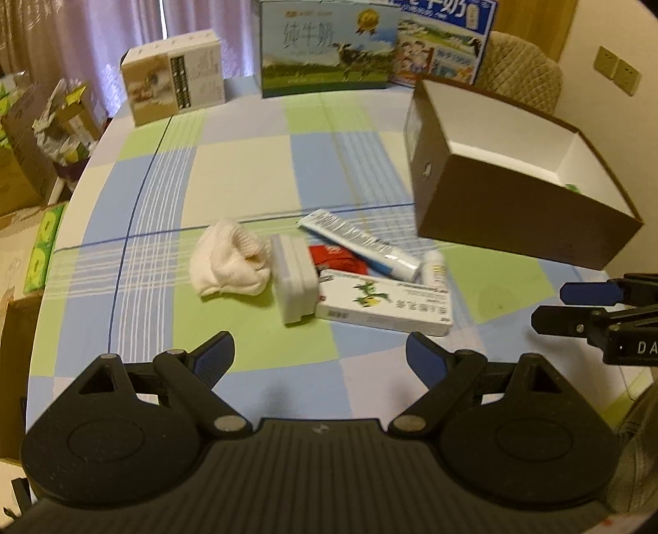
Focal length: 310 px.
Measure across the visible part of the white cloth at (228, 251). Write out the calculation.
Physical size: about 6.5 cm
Endpoints: (228, 219), (230, 292)
Size in pixels = sqrt((230 - 228)^2 + (292 - 219)^2) = 73 px
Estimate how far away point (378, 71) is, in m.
0.548
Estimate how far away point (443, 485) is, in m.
0.041
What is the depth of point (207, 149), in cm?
41.9
